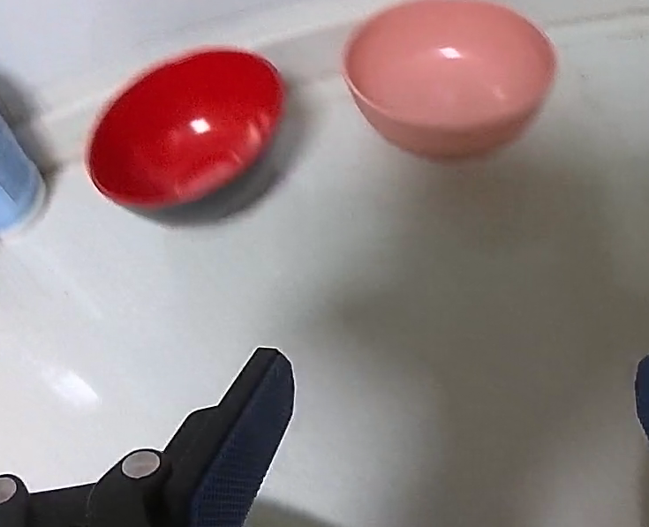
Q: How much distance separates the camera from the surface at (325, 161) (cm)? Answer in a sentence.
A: In this image, the depth of the surface at (325, 161) is roughly 33.3 centimeters.
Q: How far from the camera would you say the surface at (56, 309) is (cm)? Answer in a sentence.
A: The depth of the surface at (56, 309) is 31.3 centimeters.
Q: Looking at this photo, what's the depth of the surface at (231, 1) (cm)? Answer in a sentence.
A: The estimated depth of the surface at (231, 1) from the camera is 32.4 centimeters.
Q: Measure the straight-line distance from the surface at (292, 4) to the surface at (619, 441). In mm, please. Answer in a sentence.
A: The direct distance between the surface at (292, 4) and the surface at (619, 441) works out to 326 millimeters.
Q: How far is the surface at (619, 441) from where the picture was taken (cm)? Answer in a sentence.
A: Relative to the camera, the surface at (619, 441) sits at a depth of 21.6 centimeters.
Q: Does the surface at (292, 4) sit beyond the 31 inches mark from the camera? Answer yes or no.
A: No
